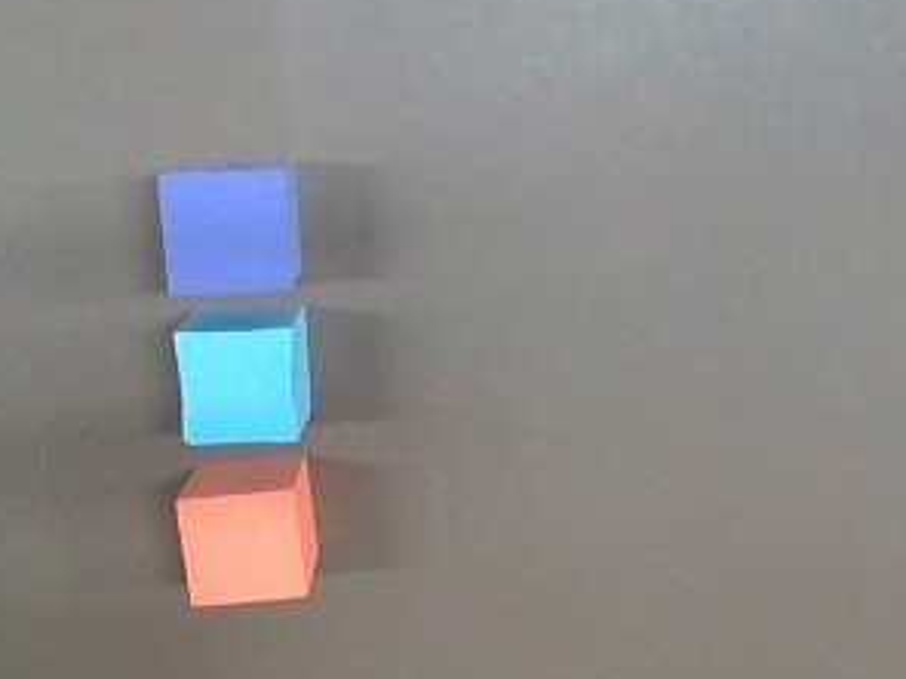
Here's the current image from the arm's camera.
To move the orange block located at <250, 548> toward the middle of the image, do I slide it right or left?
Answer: Right
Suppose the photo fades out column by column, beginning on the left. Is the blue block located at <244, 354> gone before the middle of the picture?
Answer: Yes
